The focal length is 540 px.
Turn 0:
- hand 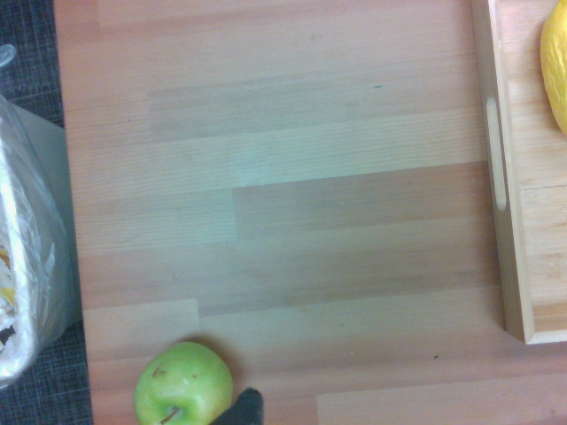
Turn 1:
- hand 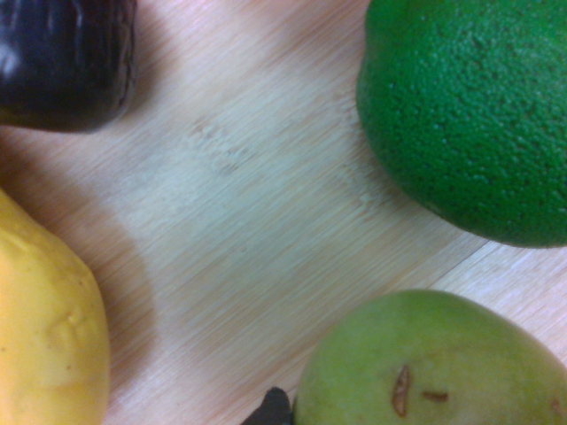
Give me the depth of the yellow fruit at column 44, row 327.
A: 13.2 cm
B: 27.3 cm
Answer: A
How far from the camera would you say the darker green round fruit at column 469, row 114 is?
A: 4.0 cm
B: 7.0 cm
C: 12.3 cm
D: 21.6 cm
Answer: C
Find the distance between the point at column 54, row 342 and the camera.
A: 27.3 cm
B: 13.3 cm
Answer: B
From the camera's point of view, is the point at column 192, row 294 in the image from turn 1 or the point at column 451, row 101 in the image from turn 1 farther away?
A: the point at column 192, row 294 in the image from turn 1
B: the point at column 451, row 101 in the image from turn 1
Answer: A
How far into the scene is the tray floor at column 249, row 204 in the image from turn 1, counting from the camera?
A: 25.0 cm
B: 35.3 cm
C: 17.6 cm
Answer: C
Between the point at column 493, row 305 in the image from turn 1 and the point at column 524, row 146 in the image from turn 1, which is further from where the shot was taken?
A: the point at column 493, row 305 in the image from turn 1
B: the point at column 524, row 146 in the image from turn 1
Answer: A
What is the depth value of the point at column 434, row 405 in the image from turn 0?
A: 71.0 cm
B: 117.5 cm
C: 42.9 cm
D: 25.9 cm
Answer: C
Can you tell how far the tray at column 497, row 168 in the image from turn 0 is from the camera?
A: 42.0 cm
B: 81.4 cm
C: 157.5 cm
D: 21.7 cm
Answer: A
